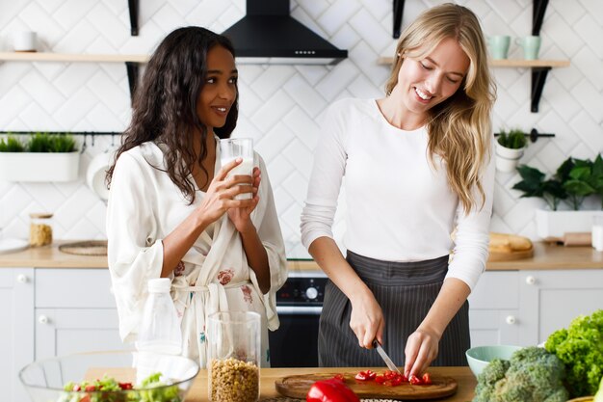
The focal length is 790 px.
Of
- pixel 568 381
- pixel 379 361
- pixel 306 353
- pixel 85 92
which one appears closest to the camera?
pixel 568 381

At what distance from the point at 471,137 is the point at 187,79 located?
734 millimetres

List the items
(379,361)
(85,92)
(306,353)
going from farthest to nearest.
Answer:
(85,92) → (306,353) → (379,361)

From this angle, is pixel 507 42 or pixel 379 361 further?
pixel 507 42

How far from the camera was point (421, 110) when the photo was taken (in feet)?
6.66

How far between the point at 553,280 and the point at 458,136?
1.42 meters

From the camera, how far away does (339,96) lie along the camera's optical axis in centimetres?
365

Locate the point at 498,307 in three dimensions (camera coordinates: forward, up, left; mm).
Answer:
(3197, -430, -799)

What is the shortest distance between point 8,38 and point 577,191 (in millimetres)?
2670

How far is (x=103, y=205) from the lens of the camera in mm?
3637

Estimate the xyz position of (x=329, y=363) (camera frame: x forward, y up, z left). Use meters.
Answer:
(2.09, -0.43, -0.08)

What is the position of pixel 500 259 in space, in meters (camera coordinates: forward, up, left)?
(3.21, -0.24, -0.81)

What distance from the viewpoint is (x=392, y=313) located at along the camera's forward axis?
2043mm

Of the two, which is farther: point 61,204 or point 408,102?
point 61,204

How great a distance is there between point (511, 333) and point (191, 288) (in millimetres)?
1793

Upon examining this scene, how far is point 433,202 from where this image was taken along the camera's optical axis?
201cm

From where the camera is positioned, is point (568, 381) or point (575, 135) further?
point (575, 135)

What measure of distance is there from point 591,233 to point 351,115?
1.90 meters

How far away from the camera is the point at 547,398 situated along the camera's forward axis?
4.17 ft

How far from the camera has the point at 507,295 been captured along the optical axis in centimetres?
320

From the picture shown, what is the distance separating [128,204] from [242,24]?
1.76m

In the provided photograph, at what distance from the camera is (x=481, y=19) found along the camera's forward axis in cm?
368

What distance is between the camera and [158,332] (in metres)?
1.41
